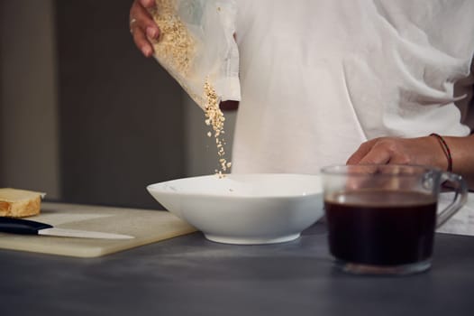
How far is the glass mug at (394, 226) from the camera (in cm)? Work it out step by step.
Endpoints: (323, 200), (466, 200)
Real size ≈ 15.0 cm
Apparent size = 466 - 323 = 143 px
Focal length ≈ 630 px
Distance from the camera = focal length * real size / apparent size = 630 * 15.0 / 143 = 66.1 cm
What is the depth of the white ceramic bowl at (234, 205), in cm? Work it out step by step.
Endpoints: (149, 193), (323, 194)
Real size ≈ 22.8 cm
Apparent size = sqrt((323 - 149)^2 + (194 - 193)^2) = 174 px
Distance from the camera = focal length * real size / apparent size = 630 * 22.8 / 174 = 82.6 cm
